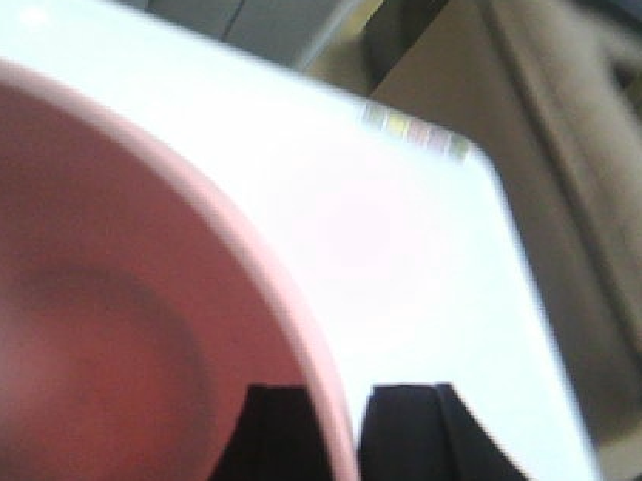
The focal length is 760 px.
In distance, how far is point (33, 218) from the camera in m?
0.14

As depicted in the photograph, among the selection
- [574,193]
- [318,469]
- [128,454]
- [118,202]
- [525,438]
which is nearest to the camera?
[318,469]

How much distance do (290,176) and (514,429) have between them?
289 millimetres

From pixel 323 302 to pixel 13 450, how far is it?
0.45m

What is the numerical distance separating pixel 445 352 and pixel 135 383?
1.689 feet

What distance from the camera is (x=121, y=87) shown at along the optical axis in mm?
623

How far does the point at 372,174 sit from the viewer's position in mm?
742

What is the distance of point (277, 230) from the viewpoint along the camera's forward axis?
62.4cm

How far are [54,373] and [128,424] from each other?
19 mm

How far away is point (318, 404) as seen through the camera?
0.321 feet

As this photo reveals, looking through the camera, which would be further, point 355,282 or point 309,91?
point 309,91

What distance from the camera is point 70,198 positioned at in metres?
0.14

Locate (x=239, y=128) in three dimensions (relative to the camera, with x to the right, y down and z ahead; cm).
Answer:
(-7.2, -9.9, 67.4)

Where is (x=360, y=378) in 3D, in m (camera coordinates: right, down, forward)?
(0.030, 0.105, 0.577)

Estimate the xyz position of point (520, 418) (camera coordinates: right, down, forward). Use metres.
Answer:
(0.171, 0.152, 0.648)

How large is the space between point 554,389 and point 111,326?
2.004 feet

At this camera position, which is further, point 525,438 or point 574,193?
point 574,193

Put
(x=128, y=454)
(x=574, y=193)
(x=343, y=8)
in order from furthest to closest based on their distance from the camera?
(x=574, y=193) → (x=343, y=8) → (x=128, y=454)

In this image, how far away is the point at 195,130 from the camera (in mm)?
641

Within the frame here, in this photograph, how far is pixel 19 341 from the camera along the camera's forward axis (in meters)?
0.16

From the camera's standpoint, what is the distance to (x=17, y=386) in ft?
0.52

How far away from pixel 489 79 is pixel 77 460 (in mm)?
1380

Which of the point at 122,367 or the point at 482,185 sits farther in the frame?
the point at 482,185
